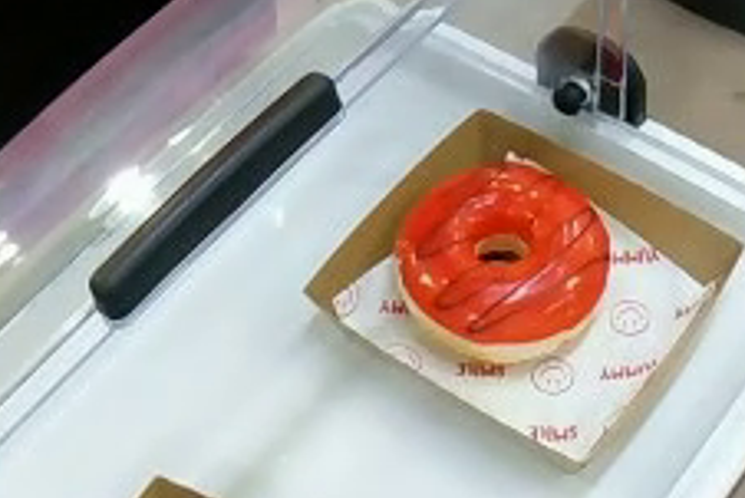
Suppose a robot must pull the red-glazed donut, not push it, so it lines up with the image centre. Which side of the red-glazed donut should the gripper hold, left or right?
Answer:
Left.
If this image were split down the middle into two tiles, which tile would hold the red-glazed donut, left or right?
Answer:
Right.
